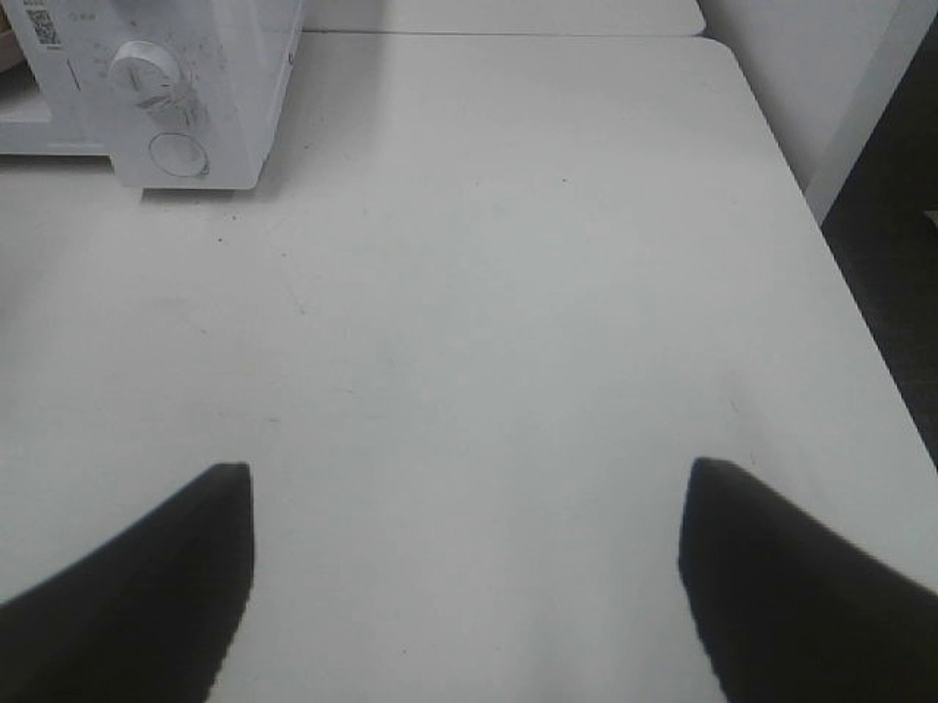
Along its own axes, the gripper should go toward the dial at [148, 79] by 18 centimeters left and 5 centimeters up.
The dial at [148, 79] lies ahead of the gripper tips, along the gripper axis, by 35 centimeters.
